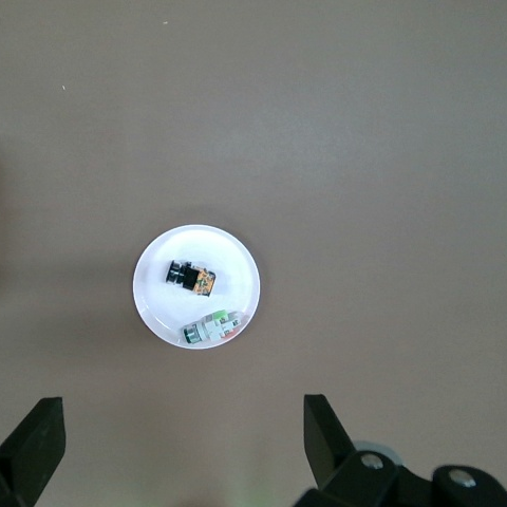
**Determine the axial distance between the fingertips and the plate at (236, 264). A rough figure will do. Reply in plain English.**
The along-axis distance from the fingertips to the plate at (236, 264) works out to 44 cm.

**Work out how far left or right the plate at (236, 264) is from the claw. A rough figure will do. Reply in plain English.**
The lateral offset of the plate at (236, 264) from the gripper fingertips is 5 cm right.

